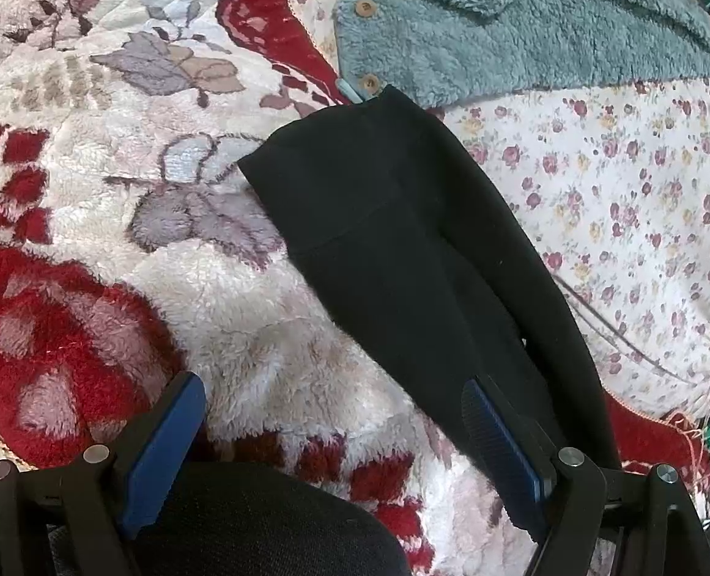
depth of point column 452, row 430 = 20.6 cm
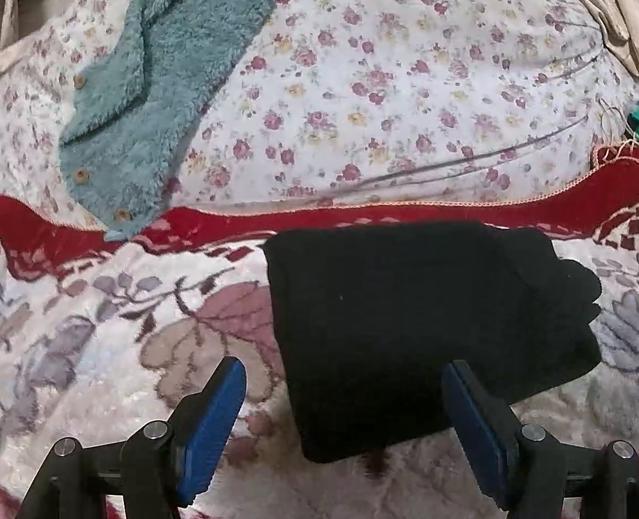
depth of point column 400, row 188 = 46.7 cm
